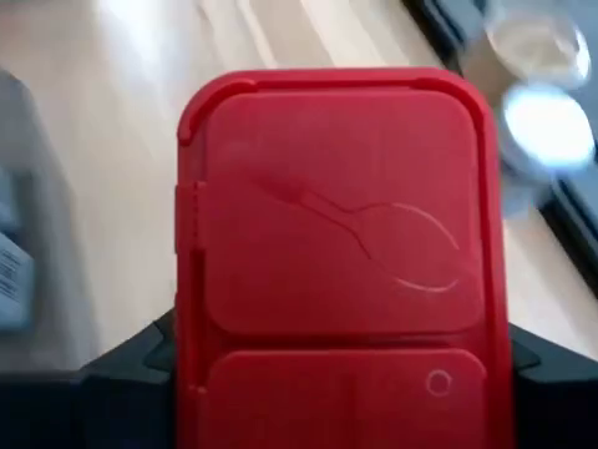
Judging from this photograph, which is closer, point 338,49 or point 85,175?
point 85,175

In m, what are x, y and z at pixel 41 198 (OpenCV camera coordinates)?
(-0.169, -0.017, 0.252)

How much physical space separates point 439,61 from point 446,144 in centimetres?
35.0

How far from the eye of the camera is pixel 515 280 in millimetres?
294

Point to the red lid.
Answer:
(338, 212)

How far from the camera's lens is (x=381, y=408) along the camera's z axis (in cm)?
5.6

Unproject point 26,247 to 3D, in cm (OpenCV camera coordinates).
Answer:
(-17.0, 1.4, 23.8)

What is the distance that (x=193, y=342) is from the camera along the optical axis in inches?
2.23

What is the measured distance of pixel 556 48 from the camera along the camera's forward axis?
230 mm

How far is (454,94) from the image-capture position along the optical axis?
0.064m

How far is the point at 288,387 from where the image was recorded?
56mm

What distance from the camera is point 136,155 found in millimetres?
277

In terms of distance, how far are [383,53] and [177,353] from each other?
0.359 m

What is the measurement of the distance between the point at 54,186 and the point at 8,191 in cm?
2.7

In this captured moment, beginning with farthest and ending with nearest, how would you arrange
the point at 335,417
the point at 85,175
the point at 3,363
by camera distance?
the point at 85,175, the point at 3,363, the point at 335,417

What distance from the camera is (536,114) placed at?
0.210m

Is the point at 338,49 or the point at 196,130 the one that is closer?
the point at 196,130

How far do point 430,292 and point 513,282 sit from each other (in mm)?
271
